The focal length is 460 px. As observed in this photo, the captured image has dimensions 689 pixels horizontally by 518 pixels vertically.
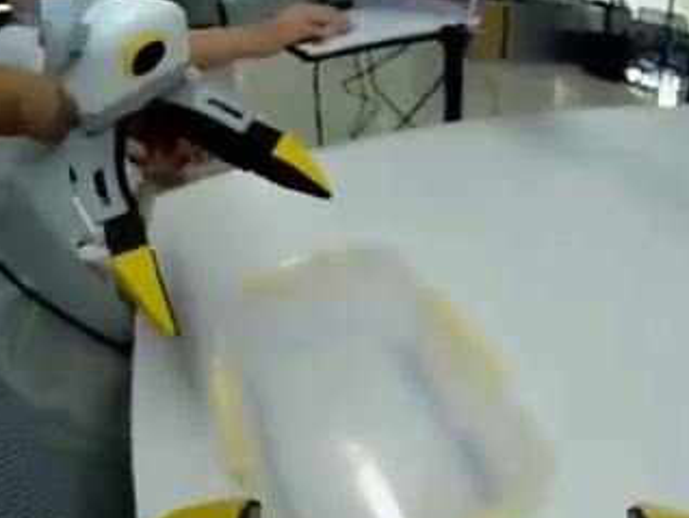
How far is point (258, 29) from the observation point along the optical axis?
0.56 metres

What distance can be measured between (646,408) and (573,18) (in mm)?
5383

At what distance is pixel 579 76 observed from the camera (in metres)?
3.98

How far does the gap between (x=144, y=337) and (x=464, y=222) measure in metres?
0.29

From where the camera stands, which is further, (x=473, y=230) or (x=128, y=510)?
(x=473, y=230)

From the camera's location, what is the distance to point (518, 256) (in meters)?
0.35

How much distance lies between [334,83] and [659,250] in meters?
0.80

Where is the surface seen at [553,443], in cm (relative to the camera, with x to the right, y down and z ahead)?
(10.8, 9.7, 20.9)

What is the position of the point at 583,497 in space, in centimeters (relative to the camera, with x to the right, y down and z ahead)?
(11.3, 11.6, 17.9)

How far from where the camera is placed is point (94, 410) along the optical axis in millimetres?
272

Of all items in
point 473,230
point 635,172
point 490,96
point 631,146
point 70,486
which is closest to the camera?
point 70,486

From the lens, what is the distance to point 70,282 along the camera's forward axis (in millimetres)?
314

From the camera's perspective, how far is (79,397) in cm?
27.1

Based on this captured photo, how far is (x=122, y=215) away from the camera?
22.5 cm

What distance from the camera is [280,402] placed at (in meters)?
0.26

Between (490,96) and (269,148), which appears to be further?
(490,96)

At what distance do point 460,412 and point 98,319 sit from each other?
27.5 centimetres

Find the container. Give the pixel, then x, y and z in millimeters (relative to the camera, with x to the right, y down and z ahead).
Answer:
(375, 434), at (15, 95, 235)
